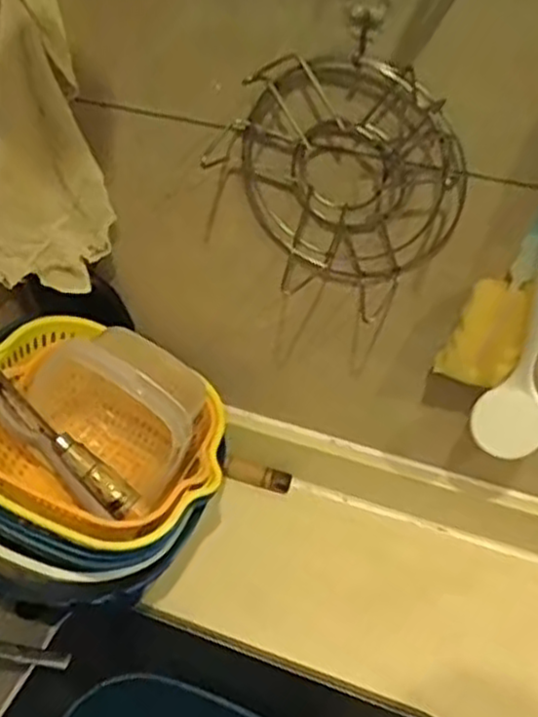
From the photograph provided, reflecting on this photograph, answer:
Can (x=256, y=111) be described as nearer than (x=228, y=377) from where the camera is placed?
Yes

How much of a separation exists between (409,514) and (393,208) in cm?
31.1

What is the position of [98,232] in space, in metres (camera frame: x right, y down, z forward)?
(-0.136, -0.100, 0.607)

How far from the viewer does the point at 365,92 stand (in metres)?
0.482

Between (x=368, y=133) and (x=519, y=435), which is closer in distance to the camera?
(x=368, y=133)

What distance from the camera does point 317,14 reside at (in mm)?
466

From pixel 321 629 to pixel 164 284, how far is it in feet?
1.084

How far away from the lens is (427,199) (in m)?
0.509

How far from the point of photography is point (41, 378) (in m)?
0.655

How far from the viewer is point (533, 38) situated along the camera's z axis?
18.20 inches

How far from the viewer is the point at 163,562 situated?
1.912 feet

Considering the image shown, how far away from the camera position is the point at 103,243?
2.010 ft

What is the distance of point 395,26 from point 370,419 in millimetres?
348

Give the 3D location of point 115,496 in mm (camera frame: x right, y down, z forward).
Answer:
(-119, 107, 572)

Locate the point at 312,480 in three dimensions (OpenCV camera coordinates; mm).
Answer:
(42, 119, 720)

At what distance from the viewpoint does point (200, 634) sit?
0.626 metres

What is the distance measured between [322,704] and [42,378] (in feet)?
1.289

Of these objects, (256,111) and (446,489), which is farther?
(446,489)

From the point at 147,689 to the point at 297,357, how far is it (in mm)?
348

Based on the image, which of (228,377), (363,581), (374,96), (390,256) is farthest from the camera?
(228,377)

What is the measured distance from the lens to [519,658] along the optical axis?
2.032ft

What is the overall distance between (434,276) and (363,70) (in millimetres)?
153

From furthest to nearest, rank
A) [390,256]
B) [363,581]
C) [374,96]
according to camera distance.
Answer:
[363,581] > [390,256] > [374,96]
